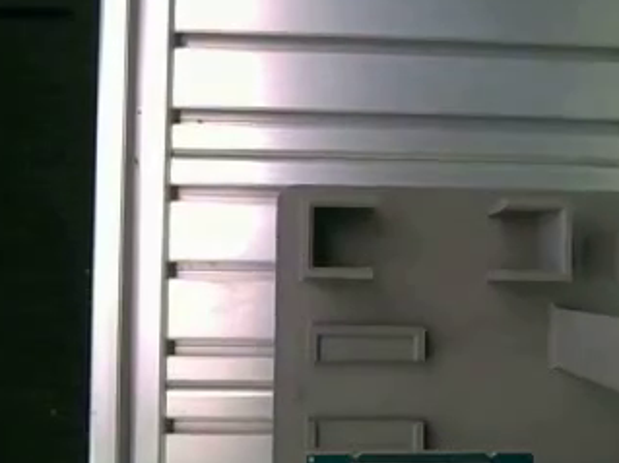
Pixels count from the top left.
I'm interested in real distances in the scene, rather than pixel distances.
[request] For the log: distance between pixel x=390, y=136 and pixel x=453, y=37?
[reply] 2.5 in
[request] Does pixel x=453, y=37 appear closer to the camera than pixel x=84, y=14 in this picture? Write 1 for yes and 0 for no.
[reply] 1
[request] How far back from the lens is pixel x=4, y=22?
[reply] 50.0 in
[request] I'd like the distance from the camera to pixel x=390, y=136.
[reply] 15.9 in
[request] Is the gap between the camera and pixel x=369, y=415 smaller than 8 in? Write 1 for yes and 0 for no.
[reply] 0
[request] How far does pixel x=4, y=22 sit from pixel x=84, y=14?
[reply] 5.0 in
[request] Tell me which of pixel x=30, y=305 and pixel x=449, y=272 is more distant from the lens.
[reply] pixel x=30, y=305
